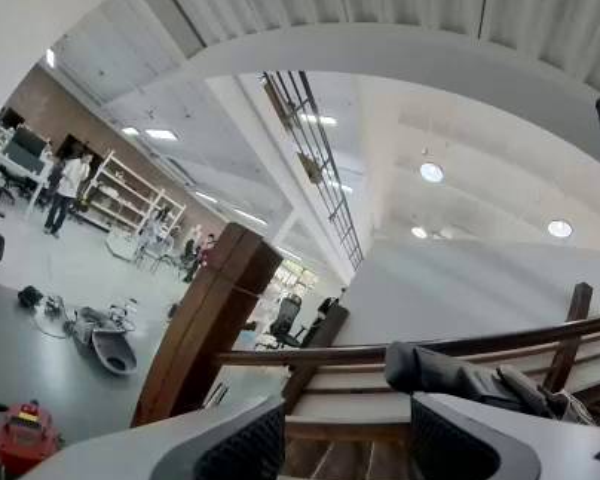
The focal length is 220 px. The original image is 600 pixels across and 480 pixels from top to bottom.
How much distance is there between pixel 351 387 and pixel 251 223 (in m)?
4.64

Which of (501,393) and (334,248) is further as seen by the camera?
(334,248)

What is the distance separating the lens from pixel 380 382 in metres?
1.50

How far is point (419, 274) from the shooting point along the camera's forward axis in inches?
71.74

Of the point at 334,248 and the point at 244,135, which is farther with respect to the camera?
the point at 334,248

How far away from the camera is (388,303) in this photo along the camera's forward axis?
5.937 feet

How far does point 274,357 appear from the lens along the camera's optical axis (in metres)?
0.54

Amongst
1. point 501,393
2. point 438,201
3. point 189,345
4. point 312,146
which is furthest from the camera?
point 438,201

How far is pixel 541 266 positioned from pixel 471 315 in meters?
0.92

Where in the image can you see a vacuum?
(17, 436)

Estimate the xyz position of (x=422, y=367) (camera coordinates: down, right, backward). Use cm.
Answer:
(15.4, 14.6, -21.5)

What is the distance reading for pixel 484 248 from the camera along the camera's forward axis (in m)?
1.67

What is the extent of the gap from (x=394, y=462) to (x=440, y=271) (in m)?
1.59

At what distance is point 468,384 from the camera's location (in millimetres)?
183

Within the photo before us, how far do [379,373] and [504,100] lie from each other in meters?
2.00

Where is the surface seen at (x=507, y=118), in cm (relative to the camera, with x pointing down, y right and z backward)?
(-243.7, 347.5, -283.9)

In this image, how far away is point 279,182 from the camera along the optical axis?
341.3cm

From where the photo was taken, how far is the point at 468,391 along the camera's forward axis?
0.17m
